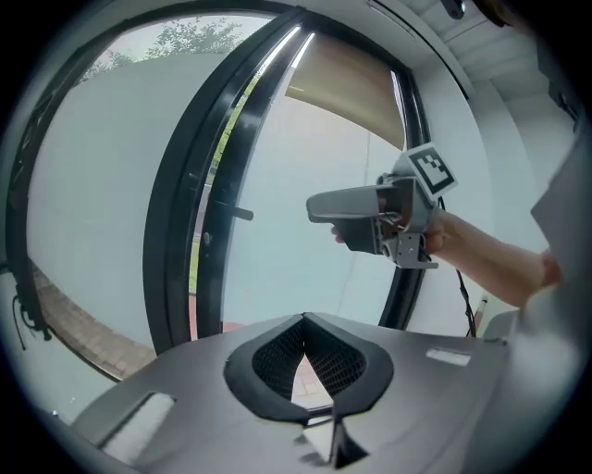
Euclidean the handle at (x=240, y=214)–the surface at (x=336, y=115)	50.9 centimetres.
the surface at (x=379, y=131) vs the handle at (x=240, y=214) depth delta	10.6 centimetres.
the surface at (x=180, y=179) distance from lens	24.0 centimetres.
the surface at (x=408, y=293) distance from lens	49.7 centimetres.
range to the surface at (x=289, y=302)	41.3 centimetres.
the surface at (x=336, y=115) camera range	42.0 centimetres.
